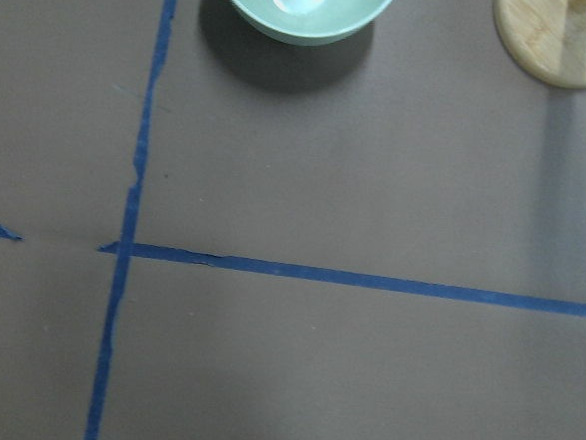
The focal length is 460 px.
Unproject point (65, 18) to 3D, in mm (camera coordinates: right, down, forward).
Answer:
(-169, -150, 343)

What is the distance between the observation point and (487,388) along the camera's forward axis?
1.163 ft

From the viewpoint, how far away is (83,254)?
1.103 feet

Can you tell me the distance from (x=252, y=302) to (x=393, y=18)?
246mm

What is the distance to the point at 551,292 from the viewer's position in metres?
0.36

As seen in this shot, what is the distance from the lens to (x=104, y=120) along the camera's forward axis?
342 millimetres

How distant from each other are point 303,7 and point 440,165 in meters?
0.16

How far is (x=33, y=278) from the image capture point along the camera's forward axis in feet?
1.09

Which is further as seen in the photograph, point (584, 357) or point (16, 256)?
point (584, 357)

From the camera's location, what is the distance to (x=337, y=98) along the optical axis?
0.36m

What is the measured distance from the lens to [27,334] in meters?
0.33

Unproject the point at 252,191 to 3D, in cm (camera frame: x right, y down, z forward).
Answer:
(-3.1, -2.1, 34.8)

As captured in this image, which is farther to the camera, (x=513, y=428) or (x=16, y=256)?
(x=513, y=428)

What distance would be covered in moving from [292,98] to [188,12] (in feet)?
0.33

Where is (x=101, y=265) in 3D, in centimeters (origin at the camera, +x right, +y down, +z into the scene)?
(-14.0, 3.3, 33.7)

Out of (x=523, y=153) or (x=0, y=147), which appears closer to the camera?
(x=0, y=147)

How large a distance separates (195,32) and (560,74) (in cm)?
28.7

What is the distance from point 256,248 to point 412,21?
0.22 m

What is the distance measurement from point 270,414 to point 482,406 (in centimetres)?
16.4

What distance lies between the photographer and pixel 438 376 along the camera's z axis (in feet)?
1.16

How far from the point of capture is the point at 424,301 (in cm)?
35.4
